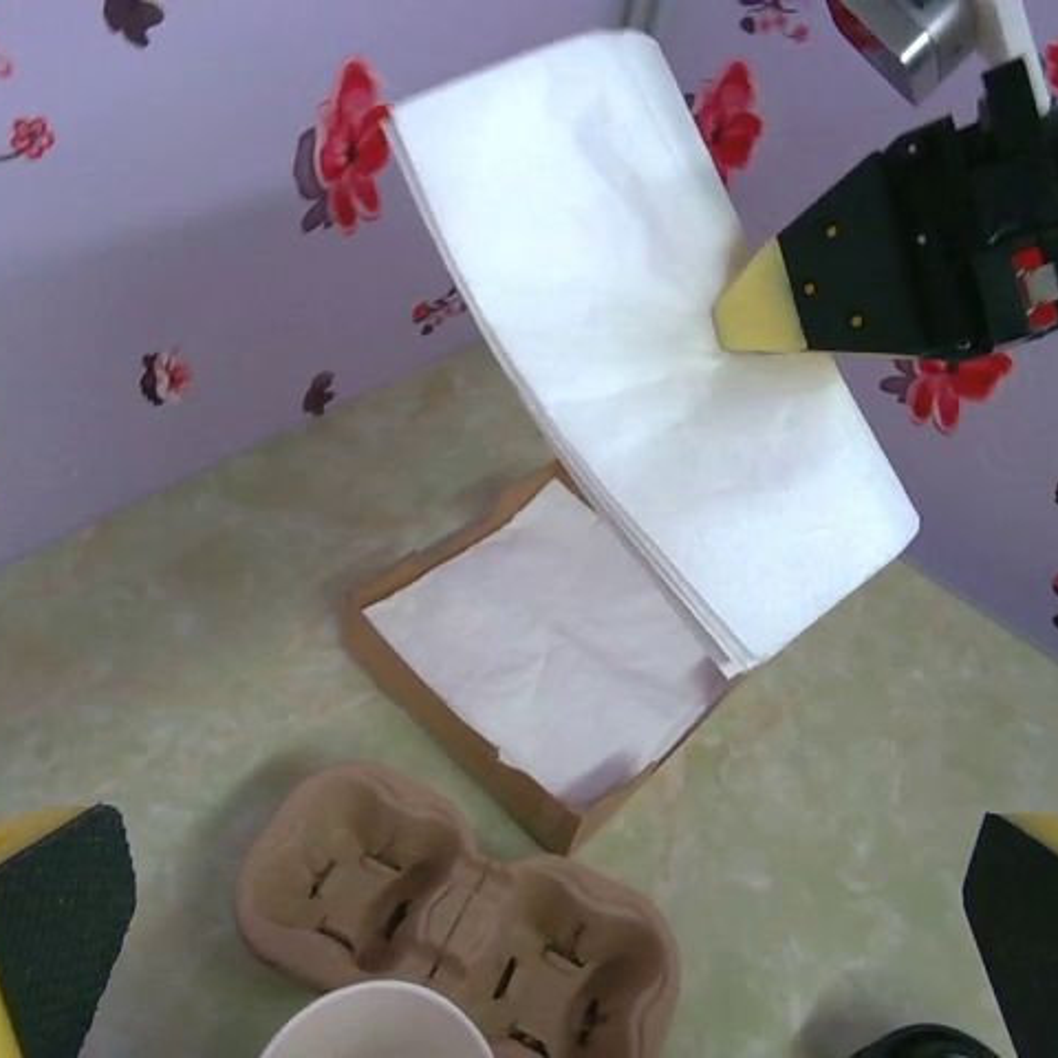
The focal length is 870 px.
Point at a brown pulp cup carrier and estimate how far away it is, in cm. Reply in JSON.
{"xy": [366, 882], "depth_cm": 45.8}
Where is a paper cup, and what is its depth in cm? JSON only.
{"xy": [375, 1019], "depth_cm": 31.1}
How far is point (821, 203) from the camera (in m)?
0.254
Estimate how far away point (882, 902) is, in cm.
51.2
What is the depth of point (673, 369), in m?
0.278
